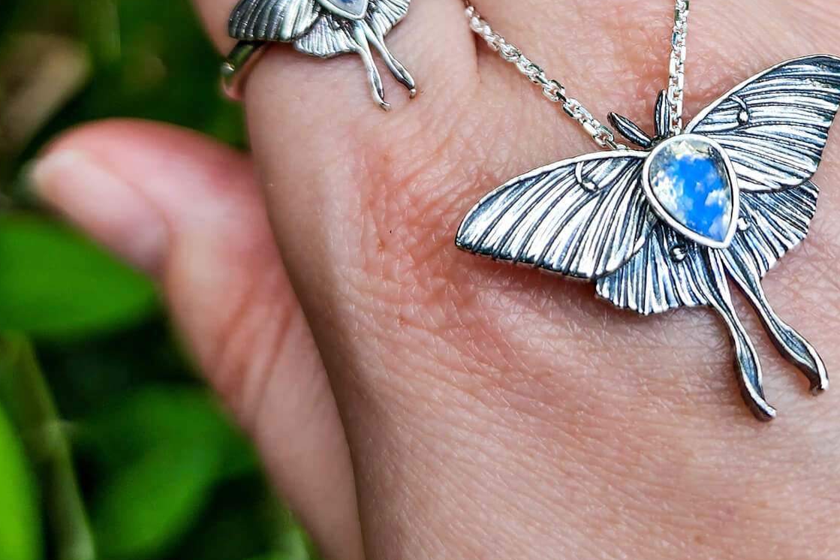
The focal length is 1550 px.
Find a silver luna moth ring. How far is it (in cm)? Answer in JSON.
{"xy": [332, 7], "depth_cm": 14.1}
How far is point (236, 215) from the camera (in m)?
0.157
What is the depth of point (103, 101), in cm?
18.7
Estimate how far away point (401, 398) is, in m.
0.133
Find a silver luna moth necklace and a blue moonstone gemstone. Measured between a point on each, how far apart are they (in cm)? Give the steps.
Silver luna moth necklace: at (678, 194), depth ≈ 12.8 cm
Blue moonstone gemstone: at (690, 186), depth ≈ 12.8 cm
Difference across the image ≈ 0.1 cm
Depth difference = 12.8 - 12.8 = 0.0 cm
Total distance = sqrt(difference across the image^2 + depth difference^2) = sqrt(0.1^2 + 0.0^2) = 0.1 cm
